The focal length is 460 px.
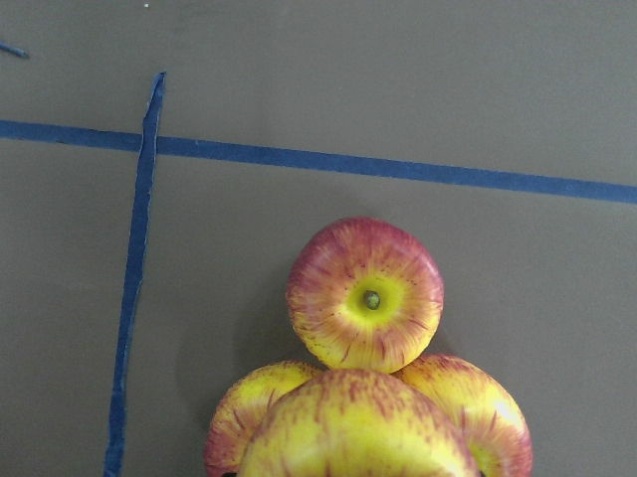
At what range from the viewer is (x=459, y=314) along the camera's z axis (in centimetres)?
25.3

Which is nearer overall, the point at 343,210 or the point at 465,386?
the point at 465,386

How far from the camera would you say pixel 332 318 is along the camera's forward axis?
0.624ft

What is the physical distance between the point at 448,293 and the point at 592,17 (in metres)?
0.175

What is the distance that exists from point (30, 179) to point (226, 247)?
0.113 metres

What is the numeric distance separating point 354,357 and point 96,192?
16.7cm

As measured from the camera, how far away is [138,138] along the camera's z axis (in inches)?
9.94

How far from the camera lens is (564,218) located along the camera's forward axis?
0.256m

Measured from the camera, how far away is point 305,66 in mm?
255

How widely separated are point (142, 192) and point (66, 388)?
114 mm

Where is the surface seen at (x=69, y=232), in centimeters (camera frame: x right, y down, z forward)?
(-13.6, -0.5, 25.1)

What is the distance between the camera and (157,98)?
0.253m

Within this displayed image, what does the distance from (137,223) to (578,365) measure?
254mm

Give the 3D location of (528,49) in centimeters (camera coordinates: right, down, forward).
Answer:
(11.6, -10.7, 25.7)

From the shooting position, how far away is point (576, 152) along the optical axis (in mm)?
256

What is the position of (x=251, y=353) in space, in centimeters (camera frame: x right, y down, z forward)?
(-3.7, 6.1, 25.1)

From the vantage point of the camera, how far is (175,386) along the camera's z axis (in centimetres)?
25.0

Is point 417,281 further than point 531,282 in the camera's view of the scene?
No

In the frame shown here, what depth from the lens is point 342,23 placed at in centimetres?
25.5

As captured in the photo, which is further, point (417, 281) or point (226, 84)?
point (226, 84)
